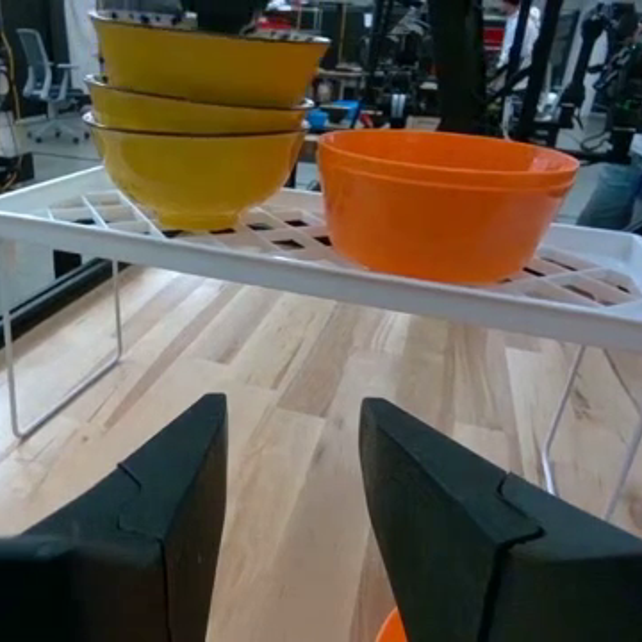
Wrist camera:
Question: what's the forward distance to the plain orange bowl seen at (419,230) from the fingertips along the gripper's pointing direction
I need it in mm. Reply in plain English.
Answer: 146mm from the fingertips.

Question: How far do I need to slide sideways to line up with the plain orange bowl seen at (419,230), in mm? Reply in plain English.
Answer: Roughly 60mm to the right.

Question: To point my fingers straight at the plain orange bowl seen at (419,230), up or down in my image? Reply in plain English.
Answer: Up, in the camera frame.

